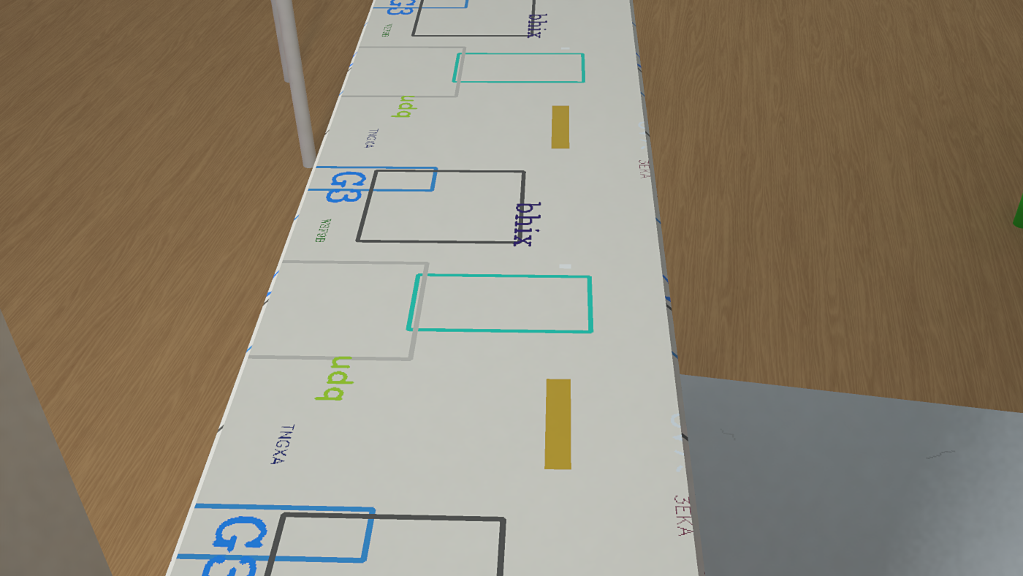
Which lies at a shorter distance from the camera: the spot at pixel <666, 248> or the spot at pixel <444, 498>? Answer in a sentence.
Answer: The closer one is the spot at pixel <444, 498>.
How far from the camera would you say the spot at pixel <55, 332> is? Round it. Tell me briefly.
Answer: About 166 cm.
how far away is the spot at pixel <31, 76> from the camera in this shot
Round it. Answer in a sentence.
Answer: It's 238 cm away.
